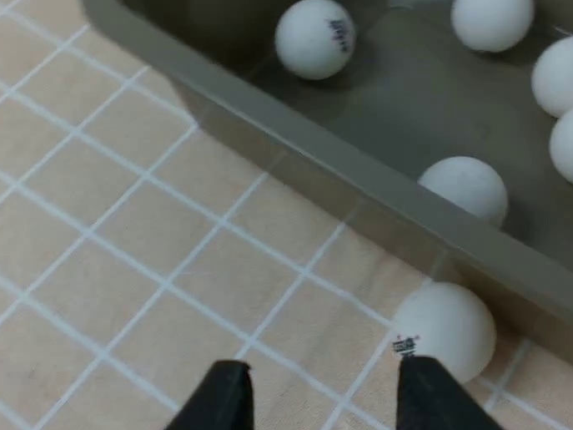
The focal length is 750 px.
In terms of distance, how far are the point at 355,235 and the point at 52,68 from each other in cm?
19.3

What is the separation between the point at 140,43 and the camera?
29.6 cm

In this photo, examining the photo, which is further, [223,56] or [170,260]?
[223,56]

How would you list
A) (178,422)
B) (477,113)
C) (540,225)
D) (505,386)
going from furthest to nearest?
1. (477,113)
2. (540,225)
3. (505,386)
4. (178,422)

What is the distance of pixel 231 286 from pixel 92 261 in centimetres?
6.5

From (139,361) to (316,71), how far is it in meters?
0.166

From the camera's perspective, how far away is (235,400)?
0.331 ft

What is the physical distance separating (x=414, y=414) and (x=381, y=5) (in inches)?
14.23

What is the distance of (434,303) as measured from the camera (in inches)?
11.30

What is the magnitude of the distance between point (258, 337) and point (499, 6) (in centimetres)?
20.4

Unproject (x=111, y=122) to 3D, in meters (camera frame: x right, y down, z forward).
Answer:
(-0.090, -0.048, 0.391)

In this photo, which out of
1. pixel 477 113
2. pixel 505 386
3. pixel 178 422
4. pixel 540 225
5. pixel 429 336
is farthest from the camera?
pixel 477 113

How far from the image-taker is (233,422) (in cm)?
9.6

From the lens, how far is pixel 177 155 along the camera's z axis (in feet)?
1.239

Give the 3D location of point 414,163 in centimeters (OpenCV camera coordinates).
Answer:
(6.2, -2.5, 36.6)

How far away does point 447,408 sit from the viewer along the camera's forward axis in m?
0.095

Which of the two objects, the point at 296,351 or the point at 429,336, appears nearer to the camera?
the point at 429,336

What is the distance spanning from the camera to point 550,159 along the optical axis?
364mm

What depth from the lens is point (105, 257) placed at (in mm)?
347

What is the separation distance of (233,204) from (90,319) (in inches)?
3.31

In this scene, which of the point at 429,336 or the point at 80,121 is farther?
the point at 80,121

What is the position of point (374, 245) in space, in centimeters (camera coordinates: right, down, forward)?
(4.0, 1.4, 34.4)

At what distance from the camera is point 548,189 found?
0.355m
